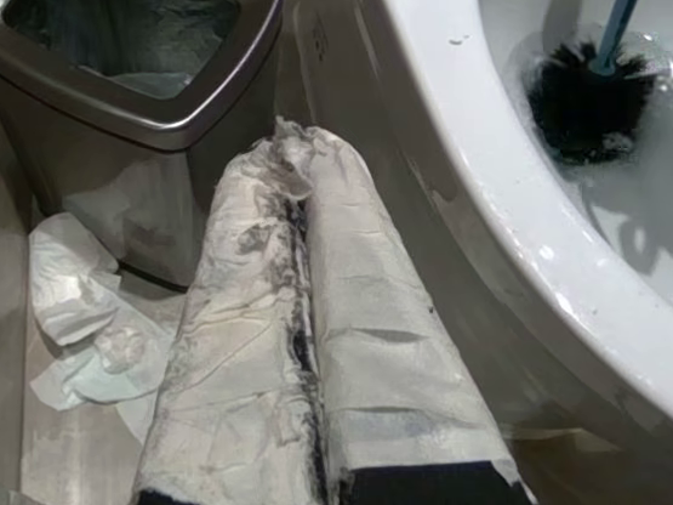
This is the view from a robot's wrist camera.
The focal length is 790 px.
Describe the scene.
Two gripper fingers wrapped in worn, dirty white material reach down between a bin and a white toilet-like fixture. A black brush with a blue handle rests inside the fixture. Crumpled white paper or tissue lies on the floor beside the bin.
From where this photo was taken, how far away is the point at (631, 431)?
42.5 cm
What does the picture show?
A gripper with white-wrapped fingers is in a bathroom-like space, with a bin and crumpled white paper on the left and a white fixture holding a black brush on the right.
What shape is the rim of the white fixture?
It is curved and rounded.
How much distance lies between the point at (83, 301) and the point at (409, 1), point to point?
47.8 cm
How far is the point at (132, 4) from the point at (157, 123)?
19.1 cm
